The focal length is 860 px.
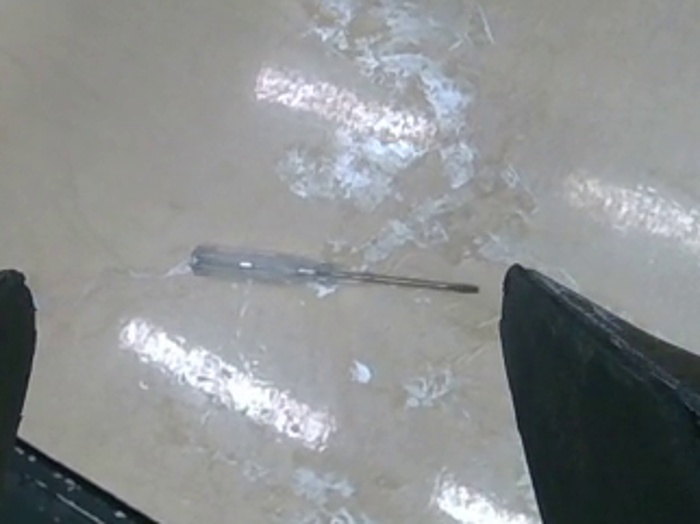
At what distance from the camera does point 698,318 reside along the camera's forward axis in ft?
1.185

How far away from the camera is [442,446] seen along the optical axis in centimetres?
38.5

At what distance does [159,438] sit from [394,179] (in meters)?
0.170

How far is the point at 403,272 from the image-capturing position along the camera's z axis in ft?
1.299

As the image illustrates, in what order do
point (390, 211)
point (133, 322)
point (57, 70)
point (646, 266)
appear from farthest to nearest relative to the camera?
point (57, 70) → point (133, 322) → point (390, 211) → point (646, 266)

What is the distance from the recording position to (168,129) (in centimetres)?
43.5

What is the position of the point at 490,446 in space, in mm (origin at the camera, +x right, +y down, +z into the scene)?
(59, 78, 379)

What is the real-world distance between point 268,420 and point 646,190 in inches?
7.76

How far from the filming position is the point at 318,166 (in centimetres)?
41.1

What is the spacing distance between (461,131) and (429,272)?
0.217 feet

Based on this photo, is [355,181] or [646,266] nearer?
[646,266]

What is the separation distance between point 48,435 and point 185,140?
169 millimetres

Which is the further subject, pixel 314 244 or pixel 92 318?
pixel 92 318

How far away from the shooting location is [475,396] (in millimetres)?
382

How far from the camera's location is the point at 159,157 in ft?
1.427

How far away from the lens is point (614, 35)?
0.379 metres

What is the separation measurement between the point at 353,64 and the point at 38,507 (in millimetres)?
274

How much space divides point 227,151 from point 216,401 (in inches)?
4.84

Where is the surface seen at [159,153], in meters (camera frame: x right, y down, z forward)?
(-0.099, -0.056, 0.435)

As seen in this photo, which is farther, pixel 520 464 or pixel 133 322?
pixel 133 322

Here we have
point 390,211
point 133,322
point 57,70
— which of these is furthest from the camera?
point 57,70

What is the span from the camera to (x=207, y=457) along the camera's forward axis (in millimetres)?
414

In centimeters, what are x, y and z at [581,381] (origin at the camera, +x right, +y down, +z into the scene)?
(3.0, 1.5, 11.5)
